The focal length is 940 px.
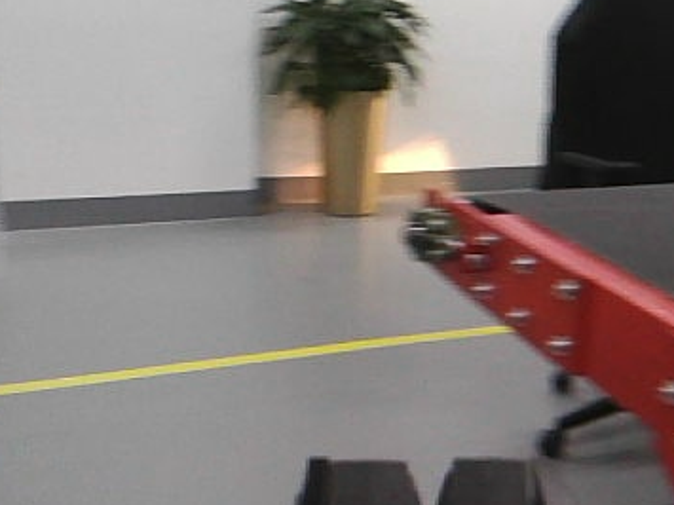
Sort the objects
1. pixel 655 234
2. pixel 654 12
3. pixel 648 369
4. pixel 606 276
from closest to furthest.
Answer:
pixel 648 369 → pixel 606 276 → pixel 655 234 → pixel 654 12

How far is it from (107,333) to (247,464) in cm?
86.4

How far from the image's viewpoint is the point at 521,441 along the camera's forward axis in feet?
6.815

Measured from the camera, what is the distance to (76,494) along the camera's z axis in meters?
1.891

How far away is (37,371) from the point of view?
245.0 centimetres

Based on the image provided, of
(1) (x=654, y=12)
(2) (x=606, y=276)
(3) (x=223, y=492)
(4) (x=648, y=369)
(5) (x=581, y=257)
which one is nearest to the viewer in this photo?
(4) (x=648, y=369)

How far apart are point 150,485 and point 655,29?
4.954 ft

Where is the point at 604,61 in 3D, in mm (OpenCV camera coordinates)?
(624, -446, 2167)

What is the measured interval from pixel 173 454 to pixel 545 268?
4.592 ft

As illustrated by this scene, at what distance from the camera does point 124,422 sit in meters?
2.177

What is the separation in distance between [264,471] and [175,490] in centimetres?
18.1

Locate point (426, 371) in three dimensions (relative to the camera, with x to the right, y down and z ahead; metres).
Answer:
(0.234, 0.312, 2.446)

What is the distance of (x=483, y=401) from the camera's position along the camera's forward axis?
2.275m

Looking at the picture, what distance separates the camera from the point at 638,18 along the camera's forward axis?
216.3 centimetres

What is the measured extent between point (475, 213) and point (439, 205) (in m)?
0.048

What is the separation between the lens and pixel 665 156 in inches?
85.52

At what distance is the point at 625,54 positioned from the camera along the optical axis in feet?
7.083

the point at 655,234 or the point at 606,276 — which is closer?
the point at 606,276

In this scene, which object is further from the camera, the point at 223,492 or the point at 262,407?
the point at 262,407

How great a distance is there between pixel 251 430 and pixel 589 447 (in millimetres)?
760

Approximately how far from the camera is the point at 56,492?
1899mm

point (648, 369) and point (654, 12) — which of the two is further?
point (654, 12)

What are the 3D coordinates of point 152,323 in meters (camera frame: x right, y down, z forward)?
(-0.522, 0.206, 2.765)
